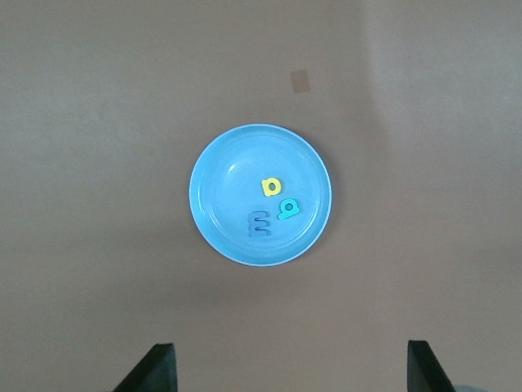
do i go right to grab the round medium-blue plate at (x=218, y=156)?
No
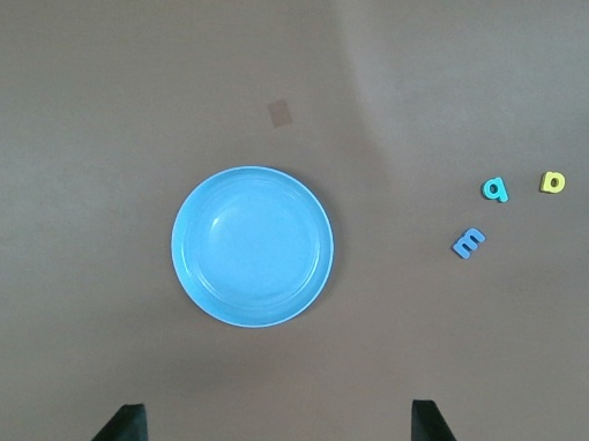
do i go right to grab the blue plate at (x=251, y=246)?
No
